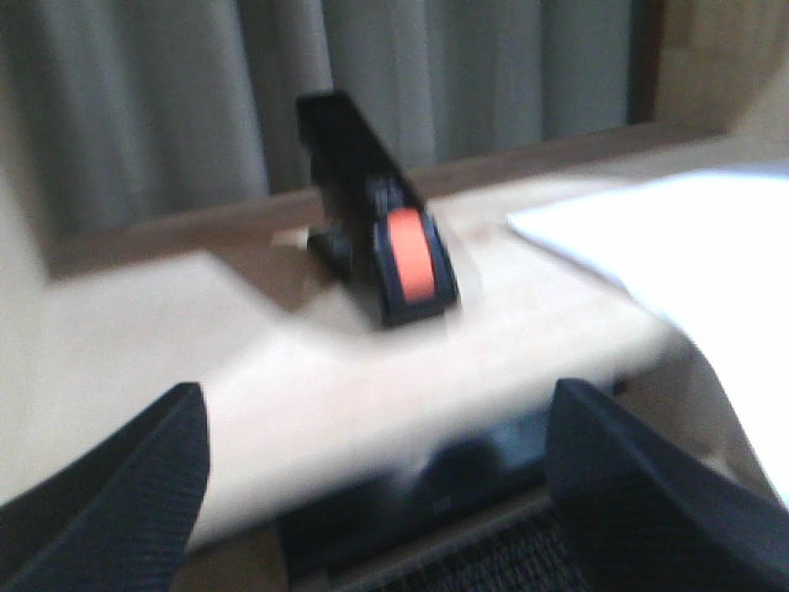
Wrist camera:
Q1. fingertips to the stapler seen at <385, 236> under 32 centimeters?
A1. Yes.

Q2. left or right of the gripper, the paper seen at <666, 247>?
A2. Right.

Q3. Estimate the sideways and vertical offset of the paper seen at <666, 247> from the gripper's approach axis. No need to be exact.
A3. You'd move 17 centimeters right and 4 centimeters down.

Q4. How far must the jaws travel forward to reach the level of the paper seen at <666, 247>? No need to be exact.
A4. I'd say 22 centimeters.

